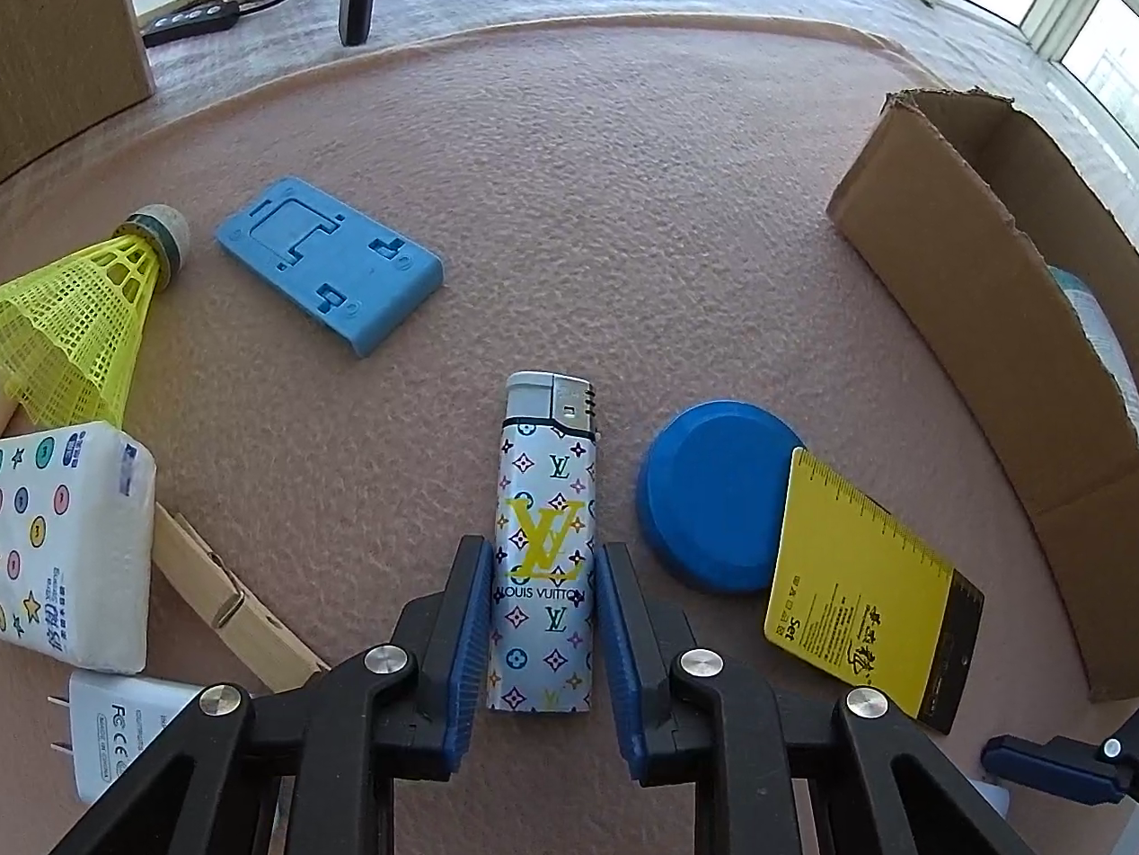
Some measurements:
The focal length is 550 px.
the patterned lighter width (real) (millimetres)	22
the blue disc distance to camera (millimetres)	123
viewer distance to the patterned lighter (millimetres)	114
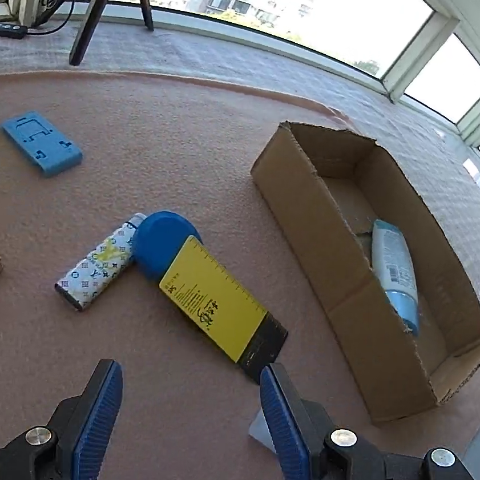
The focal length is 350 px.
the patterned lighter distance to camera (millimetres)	205
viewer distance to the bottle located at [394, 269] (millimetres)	280
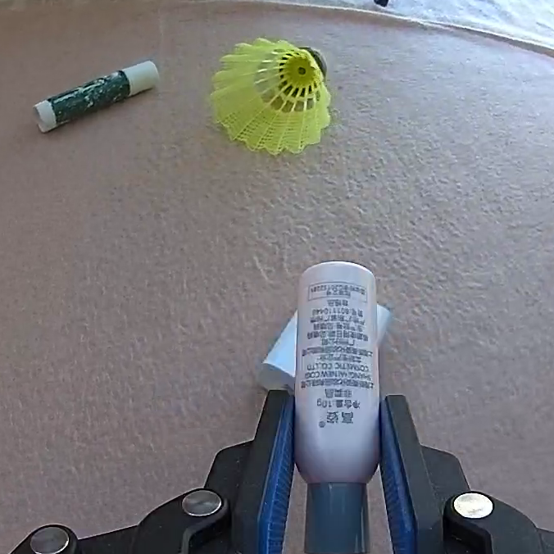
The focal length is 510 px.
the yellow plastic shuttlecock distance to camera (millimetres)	235
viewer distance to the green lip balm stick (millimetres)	233
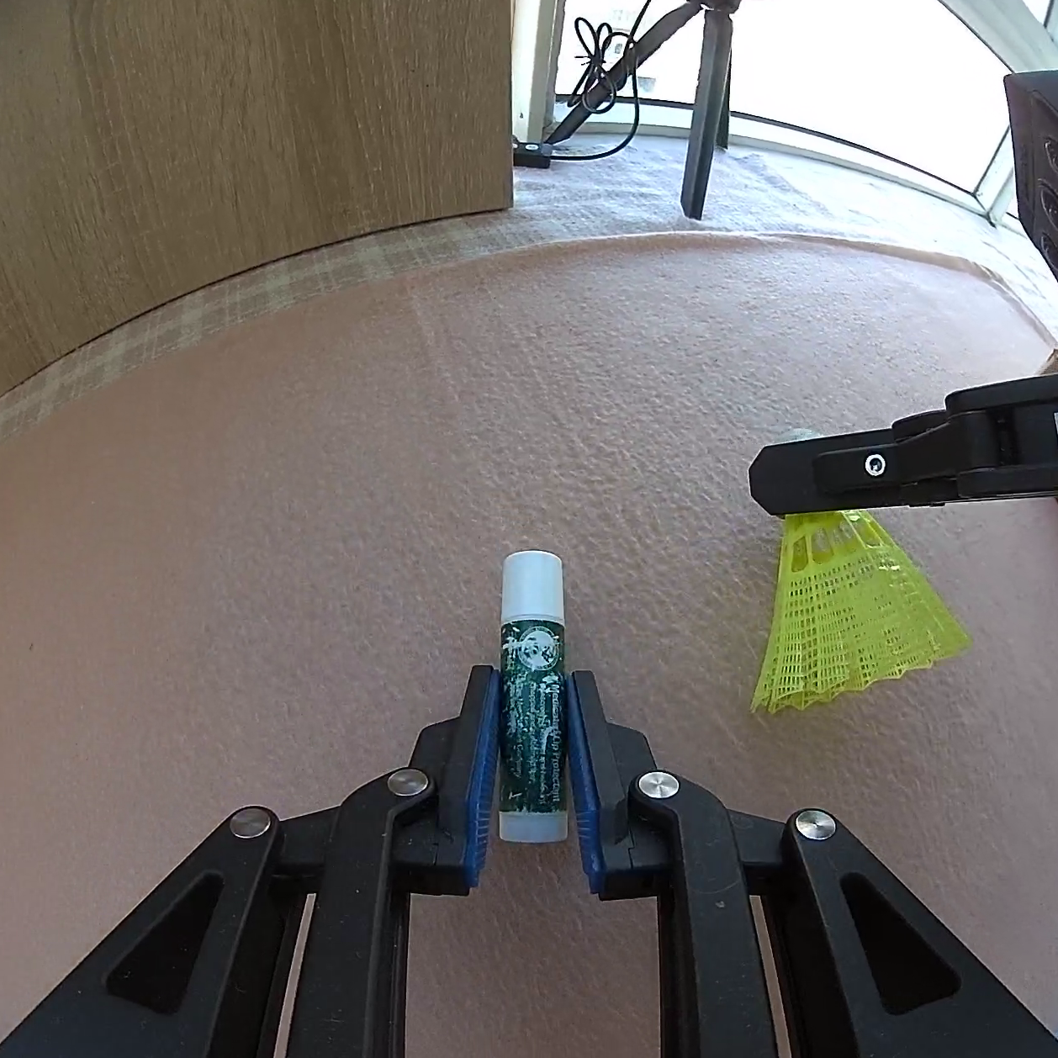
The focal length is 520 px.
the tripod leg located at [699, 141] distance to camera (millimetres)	232
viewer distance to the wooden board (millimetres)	168
